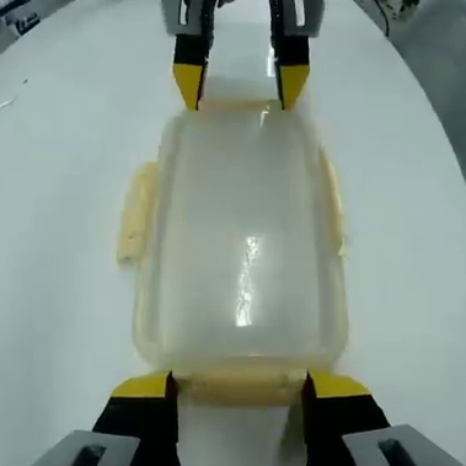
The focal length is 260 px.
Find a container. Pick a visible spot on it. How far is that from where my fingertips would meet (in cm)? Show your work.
Where the fingertips would meet: at (231, 351), depth: about 12.4 cm
Container: at (241, 293), depth: about 13.6 cm
Forward = object depth - fingertip depth = 13.6 - 12.4 = 1.2 cm
Right of the fingertips: about 0.5 cm
Down from the fingertips: about -2.8 cm
Straight-line distance = sqrt(forward^2 + right^2 + down^2) = sqrt(1.2^2 + 0.5^2 + (-2.8)^2) = 3.1 cm
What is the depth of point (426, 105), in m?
0.207
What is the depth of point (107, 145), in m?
0.179
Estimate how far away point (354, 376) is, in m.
0.123
